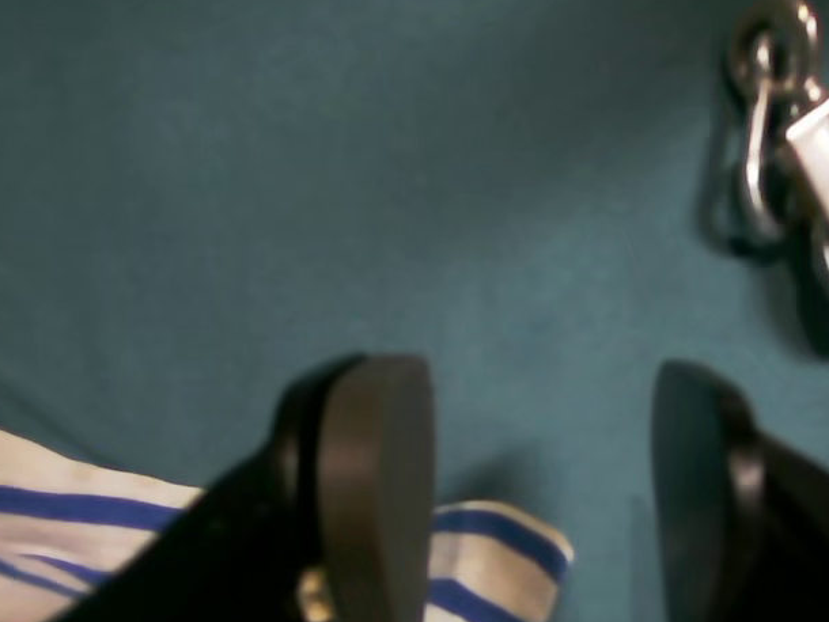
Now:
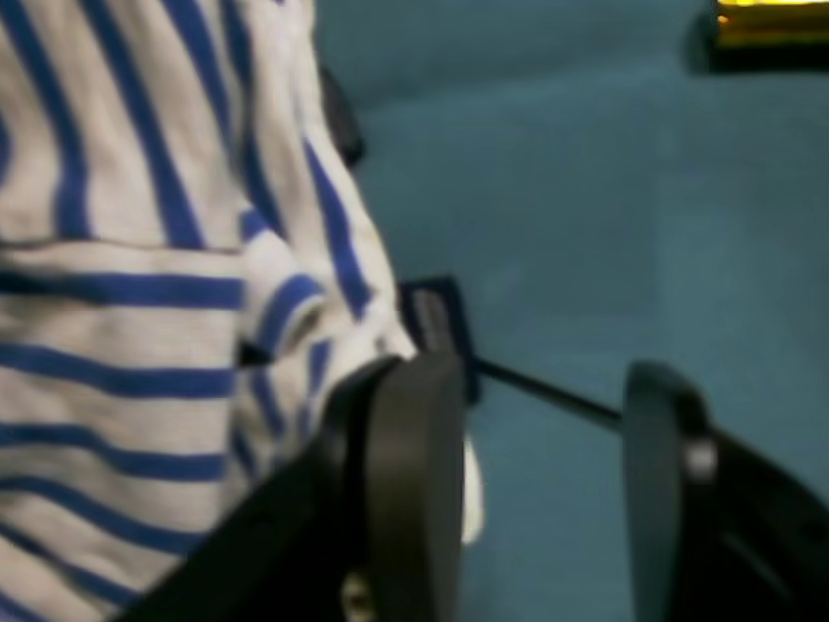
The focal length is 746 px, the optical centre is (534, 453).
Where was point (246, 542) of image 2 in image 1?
on the gripper
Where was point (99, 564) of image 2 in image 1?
out of view
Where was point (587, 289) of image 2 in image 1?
out of view
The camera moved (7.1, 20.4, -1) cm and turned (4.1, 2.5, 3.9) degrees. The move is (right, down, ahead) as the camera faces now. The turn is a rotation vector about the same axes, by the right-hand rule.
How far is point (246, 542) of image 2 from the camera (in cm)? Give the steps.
Same point in image 1: it moves with the camera, so can't triangulate
Estimated depth ≈ 7.7 cm
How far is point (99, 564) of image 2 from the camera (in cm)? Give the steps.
Same point in image 1: out of view, so can't triangulate
Estimated depth ≈ 17.5 cm
